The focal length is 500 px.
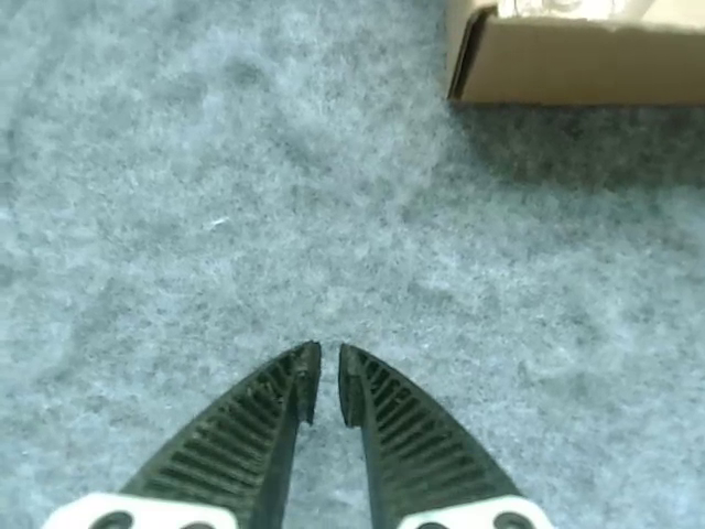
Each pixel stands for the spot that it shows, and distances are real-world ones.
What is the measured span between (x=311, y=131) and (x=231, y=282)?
0.161 feet

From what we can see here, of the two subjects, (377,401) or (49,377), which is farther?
(49,377)

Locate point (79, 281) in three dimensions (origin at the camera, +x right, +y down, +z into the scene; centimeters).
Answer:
(-8.0, 0.5, 14.0)

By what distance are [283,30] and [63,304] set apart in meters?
0.10

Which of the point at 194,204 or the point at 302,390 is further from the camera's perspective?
the point at 194,204

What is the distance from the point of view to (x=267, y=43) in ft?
0.49

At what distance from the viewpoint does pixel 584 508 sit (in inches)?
5.04

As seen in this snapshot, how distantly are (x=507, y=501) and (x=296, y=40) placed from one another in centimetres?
13.3

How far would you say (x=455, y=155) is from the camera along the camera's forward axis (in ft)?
0.47

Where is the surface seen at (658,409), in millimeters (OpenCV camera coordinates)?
(77, 38, 131)

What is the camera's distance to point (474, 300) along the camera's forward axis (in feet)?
0.45

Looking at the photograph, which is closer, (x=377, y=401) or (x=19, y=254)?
(x=377, y=401)

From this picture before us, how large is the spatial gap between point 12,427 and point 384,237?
11.4 cm

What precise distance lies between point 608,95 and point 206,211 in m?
0.12

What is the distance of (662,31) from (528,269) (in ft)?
0.21

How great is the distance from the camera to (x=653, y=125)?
143mm

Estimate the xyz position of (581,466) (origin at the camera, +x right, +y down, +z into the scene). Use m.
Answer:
(0.056, 0.052, 0.129)

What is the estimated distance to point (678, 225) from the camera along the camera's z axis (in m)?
0.14

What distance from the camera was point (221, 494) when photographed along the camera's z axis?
79 millimetres

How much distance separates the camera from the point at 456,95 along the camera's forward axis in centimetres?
14.0

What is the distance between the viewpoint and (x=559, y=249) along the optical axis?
0.14 metres
